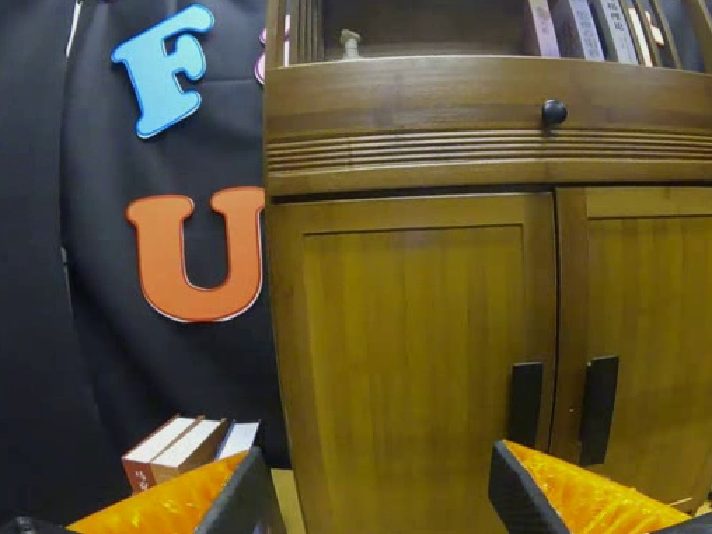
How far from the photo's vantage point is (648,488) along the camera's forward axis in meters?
0.403

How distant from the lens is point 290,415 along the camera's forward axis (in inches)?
16.68

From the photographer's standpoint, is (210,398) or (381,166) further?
(210,398)

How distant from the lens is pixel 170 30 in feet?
2.706

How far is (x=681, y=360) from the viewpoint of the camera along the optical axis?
0.386 meters

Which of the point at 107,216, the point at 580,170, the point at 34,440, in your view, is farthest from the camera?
the point at 107,216

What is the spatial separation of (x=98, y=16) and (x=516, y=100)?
1.027 m

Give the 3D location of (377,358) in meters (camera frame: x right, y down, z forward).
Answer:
(0.020, 0.097, 0.413)

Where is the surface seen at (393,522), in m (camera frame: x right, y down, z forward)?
(0.039, 0.341, 0.447)

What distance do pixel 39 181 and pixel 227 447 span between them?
690 mm

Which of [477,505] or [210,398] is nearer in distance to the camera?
[477,505]

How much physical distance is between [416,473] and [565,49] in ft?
2.425

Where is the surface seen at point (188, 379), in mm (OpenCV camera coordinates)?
(-351, 266, 866)

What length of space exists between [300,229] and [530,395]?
0.928ft

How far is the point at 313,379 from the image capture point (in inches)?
16.48

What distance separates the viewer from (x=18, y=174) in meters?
0.668

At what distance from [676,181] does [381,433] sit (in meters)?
0.425

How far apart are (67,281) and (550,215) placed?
91.8 centimetres

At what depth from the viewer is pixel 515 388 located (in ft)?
1.293

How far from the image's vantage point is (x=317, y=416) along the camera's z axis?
424mm

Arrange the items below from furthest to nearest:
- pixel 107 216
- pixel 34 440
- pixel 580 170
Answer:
pixel 107 216, pixel 34 440, pixel 580 170

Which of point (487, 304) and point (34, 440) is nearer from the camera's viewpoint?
point (487, 304)

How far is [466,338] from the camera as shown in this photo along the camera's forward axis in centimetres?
40.5
